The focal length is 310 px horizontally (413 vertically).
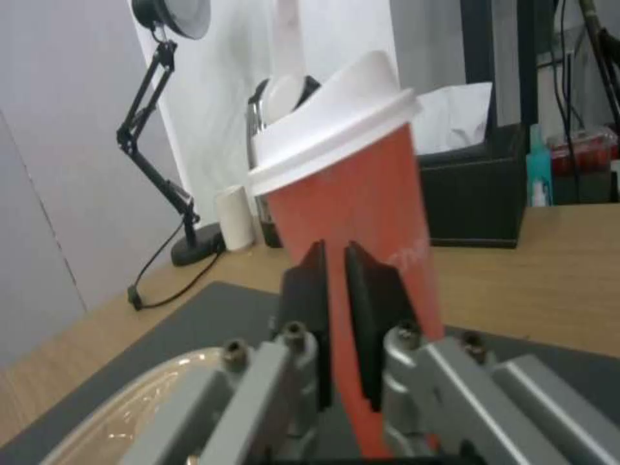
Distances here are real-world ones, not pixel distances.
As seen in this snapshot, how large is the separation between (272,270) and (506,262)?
1.158 ft

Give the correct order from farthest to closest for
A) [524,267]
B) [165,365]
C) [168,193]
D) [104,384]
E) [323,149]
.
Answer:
[168,193] > [104,384] > [524,267] > [165,365] > [323,149]

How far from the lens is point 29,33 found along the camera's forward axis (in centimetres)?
88.2

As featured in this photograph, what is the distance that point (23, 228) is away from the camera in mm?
925

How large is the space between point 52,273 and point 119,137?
492 millimetres

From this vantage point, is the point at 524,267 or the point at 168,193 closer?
the point at 524,267

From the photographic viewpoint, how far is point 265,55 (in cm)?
71.2

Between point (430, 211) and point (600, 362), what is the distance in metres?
0.230

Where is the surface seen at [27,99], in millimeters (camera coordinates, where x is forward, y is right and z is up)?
(897, -821, 289)

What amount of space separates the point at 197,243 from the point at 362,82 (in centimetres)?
67.2

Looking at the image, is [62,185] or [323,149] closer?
[323,149]

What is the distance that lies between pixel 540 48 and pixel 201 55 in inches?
51.29

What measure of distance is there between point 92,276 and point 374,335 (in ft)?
3.961

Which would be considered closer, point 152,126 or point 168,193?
point 168,193

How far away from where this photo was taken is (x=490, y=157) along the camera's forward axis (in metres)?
0.382

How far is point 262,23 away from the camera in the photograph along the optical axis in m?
0.687

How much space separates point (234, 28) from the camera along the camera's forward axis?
742 mm

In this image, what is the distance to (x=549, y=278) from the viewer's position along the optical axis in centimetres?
32.9

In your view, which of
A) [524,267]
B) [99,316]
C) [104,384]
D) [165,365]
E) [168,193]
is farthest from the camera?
[168,193]

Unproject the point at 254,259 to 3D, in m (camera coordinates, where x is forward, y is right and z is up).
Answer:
(0.624, -0.114, -0.040)

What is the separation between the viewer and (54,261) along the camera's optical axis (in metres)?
0.974

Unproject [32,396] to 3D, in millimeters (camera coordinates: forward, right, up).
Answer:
(444, -399, -176)

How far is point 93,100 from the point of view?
0.979 m
